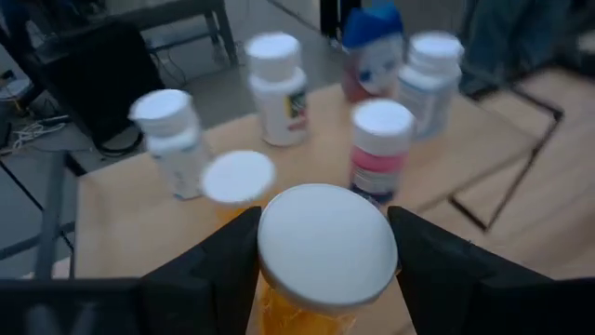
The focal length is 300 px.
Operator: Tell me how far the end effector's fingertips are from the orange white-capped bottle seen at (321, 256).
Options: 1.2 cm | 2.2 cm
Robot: 2.2 cm
